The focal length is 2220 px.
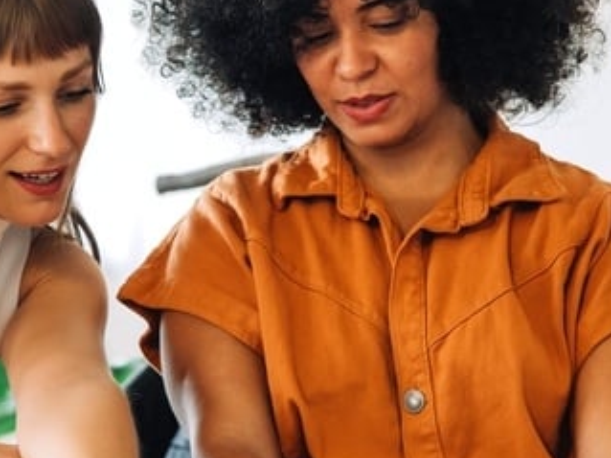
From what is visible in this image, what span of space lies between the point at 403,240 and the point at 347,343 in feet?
0.36

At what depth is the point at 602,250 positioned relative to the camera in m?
2.11

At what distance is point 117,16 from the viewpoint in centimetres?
511

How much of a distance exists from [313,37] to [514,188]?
0.24 m

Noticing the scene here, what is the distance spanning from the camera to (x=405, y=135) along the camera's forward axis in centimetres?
209

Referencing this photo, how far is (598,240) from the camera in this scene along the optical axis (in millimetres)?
2109

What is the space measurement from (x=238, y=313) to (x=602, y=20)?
7.15 ft

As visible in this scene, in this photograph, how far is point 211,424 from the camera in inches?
80.9

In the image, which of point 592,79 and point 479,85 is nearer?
point 479,85

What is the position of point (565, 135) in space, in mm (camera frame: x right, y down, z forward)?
(495, -178, 4257)

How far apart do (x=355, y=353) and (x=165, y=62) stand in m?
0.46

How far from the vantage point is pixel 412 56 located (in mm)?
2073

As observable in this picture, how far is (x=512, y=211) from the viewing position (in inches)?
83.3

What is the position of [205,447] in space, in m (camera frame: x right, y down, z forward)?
(-0.09, 0.20, 2.04)

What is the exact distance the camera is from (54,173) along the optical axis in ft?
6.70

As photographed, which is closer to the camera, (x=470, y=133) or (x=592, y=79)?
(x=470, y=133)

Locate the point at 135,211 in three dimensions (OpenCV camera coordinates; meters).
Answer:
(-0.39, -0.04, 5.05)

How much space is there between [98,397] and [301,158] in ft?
1.15

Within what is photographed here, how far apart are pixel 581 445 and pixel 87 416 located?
458 millimetres

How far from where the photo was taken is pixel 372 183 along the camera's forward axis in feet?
7.05
